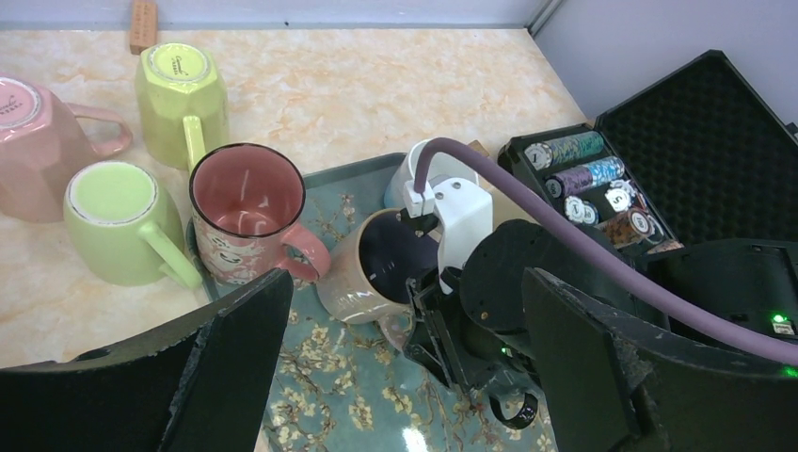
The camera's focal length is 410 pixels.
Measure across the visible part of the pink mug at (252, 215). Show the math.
Physical size ~ 8.2 cm
Edge pixels: (195, 226), (302, 207)
Size in the image = sqrt((302 - 195)**2 + (226 - 207)**2) = 109 px
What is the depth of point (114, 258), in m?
0.321
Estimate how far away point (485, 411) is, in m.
0.438
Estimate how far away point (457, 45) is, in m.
0.723
